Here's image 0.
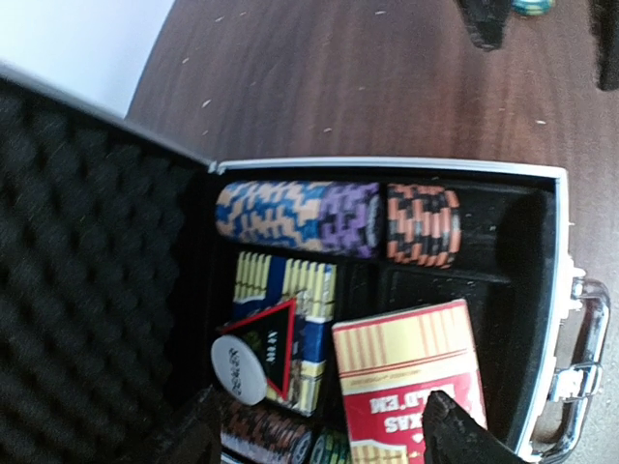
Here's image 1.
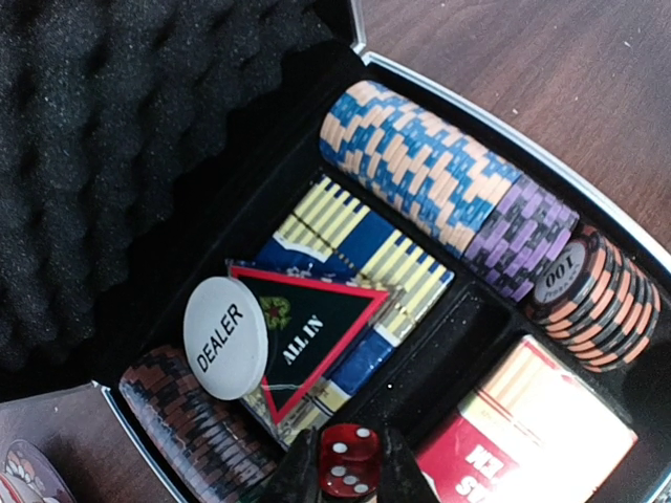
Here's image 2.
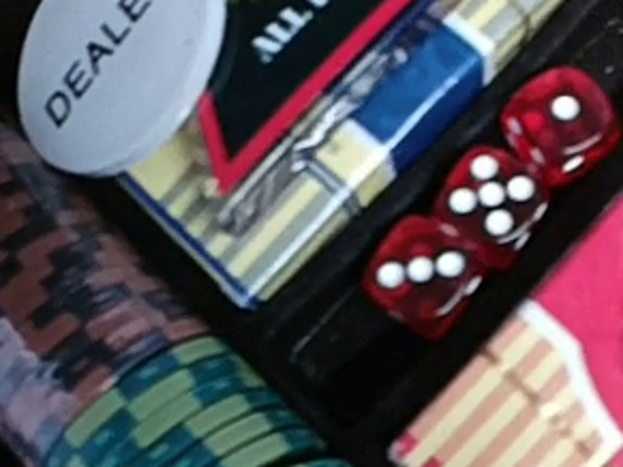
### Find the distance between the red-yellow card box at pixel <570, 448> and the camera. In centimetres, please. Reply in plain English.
Depth: 9.9 cm.

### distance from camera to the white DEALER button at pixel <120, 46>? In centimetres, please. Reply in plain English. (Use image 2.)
It's 11.9 cm away.

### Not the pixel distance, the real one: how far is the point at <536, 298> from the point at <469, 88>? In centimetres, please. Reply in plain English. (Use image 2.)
4.0 cm

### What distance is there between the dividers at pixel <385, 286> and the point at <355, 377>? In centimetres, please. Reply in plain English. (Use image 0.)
Just about 5.0 cm.

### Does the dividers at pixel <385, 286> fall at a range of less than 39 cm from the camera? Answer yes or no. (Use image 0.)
yes

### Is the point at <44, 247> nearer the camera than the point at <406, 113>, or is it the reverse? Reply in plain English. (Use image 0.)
That's the point at <44, 247>.

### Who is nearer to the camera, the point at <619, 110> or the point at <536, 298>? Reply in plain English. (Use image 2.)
Pretty sure it's the point at <536, 298>.

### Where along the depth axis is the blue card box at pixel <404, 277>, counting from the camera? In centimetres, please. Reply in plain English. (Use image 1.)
Around 12.1 cm.

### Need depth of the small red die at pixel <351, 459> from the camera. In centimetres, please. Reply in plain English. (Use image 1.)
Roughly 8.4 cm from the viewpoint.

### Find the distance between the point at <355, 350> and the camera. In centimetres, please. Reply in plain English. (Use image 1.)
12.0 cm from the camera.

